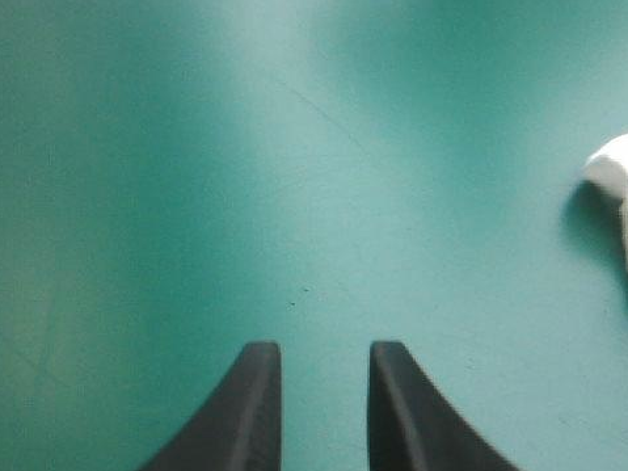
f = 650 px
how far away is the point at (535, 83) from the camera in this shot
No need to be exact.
0.55 meters
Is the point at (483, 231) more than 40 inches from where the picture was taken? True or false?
false
